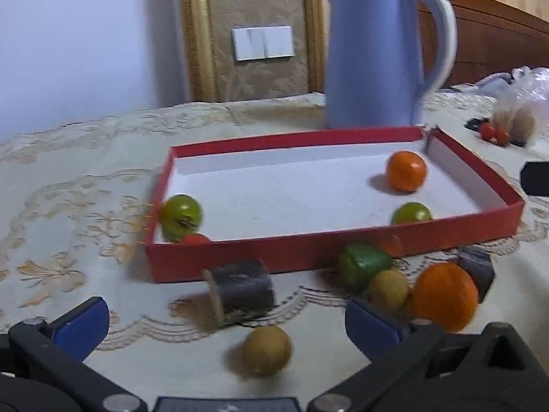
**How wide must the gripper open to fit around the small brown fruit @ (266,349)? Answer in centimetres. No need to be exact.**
3 centimetres.

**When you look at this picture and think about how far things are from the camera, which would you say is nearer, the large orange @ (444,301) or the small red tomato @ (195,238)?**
The large orange.

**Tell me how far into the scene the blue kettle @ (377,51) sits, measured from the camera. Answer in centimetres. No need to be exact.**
41 centimetres.

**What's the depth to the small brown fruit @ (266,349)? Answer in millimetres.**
171 millimetres.

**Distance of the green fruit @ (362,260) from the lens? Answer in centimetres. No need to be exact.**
21 centimetres.

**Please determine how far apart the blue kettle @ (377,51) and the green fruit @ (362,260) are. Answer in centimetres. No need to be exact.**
33 centimetres.

